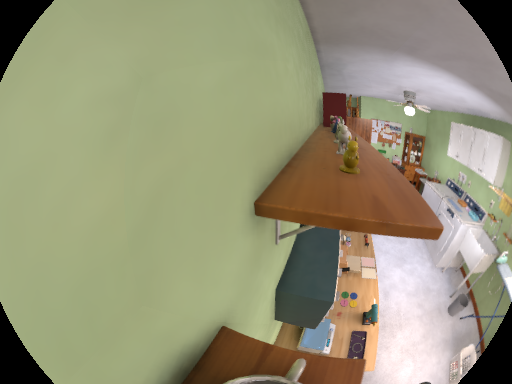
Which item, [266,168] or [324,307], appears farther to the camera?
[324,307]

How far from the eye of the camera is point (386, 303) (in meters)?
1.27

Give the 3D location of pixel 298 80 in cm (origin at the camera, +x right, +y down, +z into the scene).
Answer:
(10.4, -27.2, 33.8)

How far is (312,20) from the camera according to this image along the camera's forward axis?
511mm

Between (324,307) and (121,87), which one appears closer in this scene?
(121,87)

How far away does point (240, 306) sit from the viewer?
0.18 meters

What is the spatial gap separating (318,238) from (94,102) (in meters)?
0.58

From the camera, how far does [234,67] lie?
0.11 meters

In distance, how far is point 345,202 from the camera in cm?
15.8

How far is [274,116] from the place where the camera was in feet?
0.68

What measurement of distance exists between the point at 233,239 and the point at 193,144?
9.2 cm

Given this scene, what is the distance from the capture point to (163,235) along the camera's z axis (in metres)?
0.08

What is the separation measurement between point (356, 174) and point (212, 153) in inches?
8.53

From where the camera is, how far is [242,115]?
13.4cm

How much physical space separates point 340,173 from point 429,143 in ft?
16.55

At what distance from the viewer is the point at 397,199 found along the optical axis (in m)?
0.15

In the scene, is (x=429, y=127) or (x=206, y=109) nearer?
(x=206, y=109)

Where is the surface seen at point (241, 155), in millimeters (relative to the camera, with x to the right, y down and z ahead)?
(-13, -32, 142)

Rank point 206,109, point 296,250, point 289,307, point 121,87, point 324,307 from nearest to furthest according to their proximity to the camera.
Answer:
point 121,87 → point 206,109 → point 324,307 → point 289,307 → point 296,250

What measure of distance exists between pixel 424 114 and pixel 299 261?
206.16 inches

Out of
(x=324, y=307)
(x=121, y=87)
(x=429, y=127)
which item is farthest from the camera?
(x=429, y=127)

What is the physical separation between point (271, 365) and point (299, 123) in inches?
17.32

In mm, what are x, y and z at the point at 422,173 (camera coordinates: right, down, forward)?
(4089, -454, 2648)
